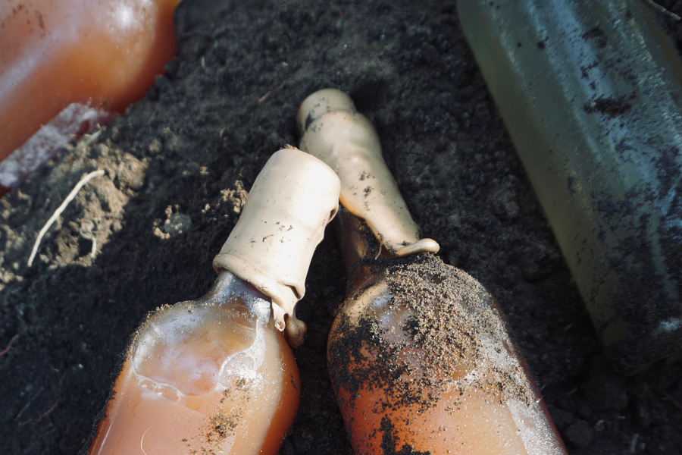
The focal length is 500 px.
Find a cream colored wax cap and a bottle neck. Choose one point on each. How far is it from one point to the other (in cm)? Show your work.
Cream colored wax cap: at (283, 233), depth ≈ 18.0 cm
Bottle neck: at (238, 295), depth ≈ 17.6 cm
Offset in the image plane ≈ 2.6 cm
Depth offset = 18.0 − 17.6 = 0.4 cm
Distance = √(offset in the image plane² + depth offset²) = √(2.6² + 0.4²) = 2.6 cm
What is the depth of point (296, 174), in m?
0.186
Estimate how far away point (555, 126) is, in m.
0.208
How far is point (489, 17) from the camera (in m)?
0.232
